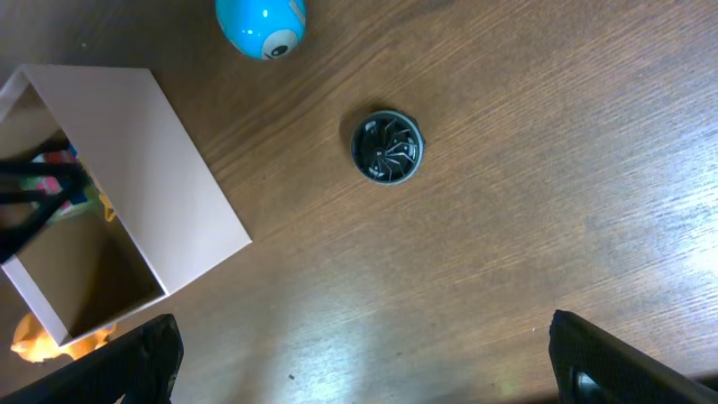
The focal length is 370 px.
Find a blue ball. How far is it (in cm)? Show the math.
Location: (260, 23)
Endpoints: (222, 29), (304, 29)
Span in the image = 304 - 222 = 82 px
Actual span ~ 5.4 cm
Depth = focal length * actual span / span in the image = 370 * 5.4 / 82 = 24.4 cm
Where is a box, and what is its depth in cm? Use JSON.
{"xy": [98, 267], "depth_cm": 39.8}
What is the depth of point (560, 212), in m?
0.252
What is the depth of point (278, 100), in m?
0.300
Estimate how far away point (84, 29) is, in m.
0.349
